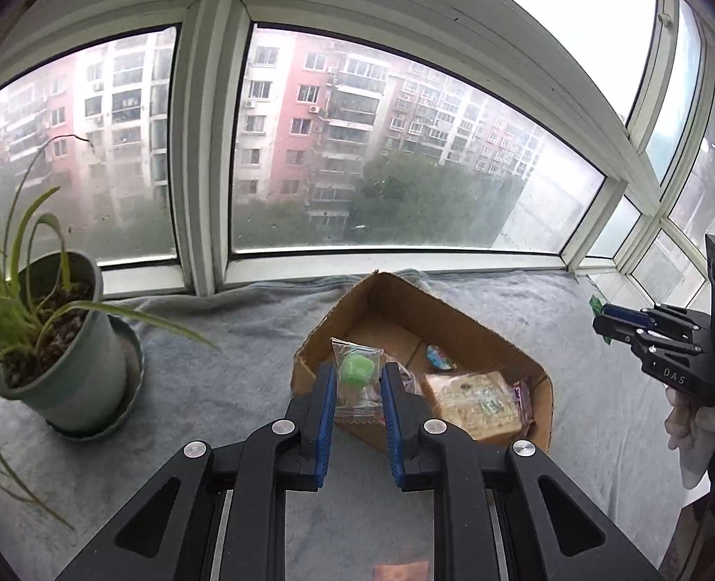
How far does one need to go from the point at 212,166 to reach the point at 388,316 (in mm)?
268

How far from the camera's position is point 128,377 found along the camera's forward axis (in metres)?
0.216

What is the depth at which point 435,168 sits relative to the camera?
1.230 feet

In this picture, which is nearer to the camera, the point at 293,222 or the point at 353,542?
the point at 353,542

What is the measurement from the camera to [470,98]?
30.3 centimetres

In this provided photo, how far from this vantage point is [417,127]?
321 millimetres

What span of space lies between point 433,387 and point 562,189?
0.546 m

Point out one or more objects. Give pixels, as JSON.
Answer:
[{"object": "grey-green plastic pot", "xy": [80, 360]}, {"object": "cardboard box", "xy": [317, 355]}]

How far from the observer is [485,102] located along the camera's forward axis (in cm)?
31.2

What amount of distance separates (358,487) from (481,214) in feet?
1.511

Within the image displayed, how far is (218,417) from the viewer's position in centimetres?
22.9

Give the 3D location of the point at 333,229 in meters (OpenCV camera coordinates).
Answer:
(-0.033, -0.083, 0.392)

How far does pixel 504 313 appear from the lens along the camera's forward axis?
1.492ft

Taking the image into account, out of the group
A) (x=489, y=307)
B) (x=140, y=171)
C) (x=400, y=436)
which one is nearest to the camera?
(x=400, y=436)

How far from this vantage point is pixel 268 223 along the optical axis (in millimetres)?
348

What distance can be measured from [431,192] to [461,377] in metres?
0.264

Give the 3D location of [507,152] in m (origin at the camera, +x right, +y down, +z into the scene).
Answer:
(0.242, -0.225, 0.390)

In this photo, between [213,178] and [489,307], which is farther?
[489,307]
